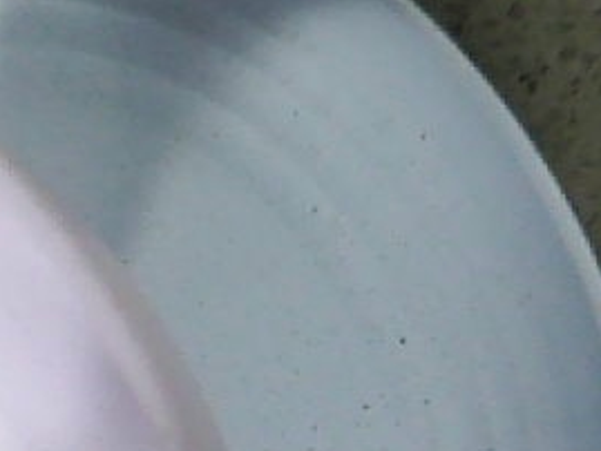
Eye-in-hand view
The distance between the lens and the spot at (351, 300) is 17 cm.
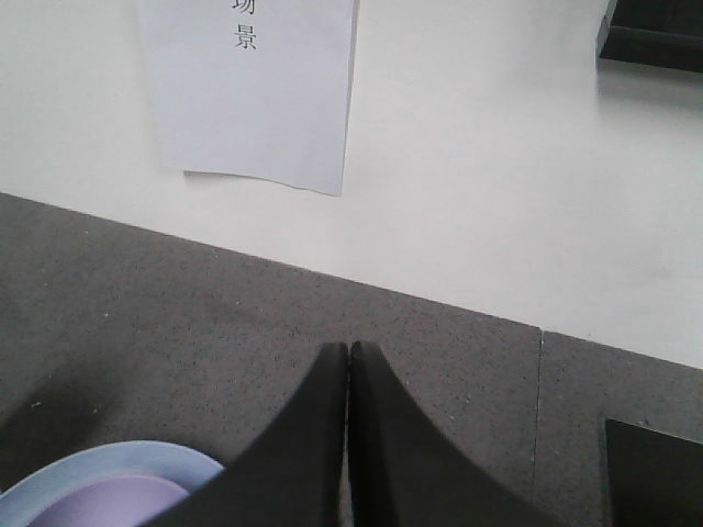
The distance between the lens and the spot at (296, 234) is 65 cm.
